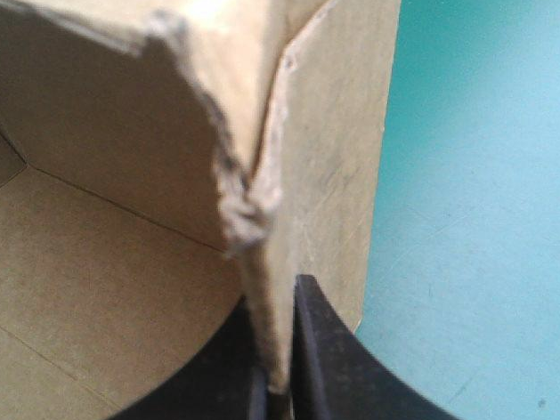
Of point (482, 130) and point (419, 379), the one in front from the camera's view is point (419, 379).
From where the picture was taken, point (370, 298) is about 10.7 inches away.
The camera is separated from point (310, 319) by 3.7 inches.
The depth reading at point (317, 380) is 2.9 inches.
